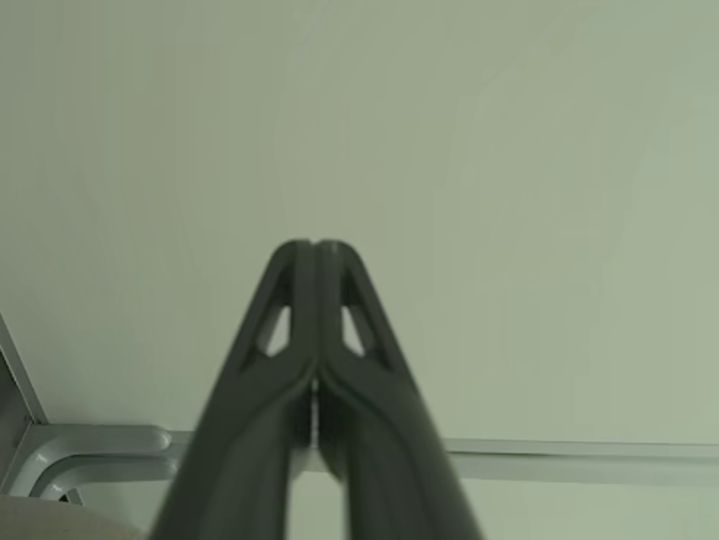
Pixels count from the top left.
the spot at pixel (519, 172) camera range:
65 cm
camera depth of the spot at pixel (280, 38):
57 cm
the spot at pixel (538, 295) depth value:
74 cm
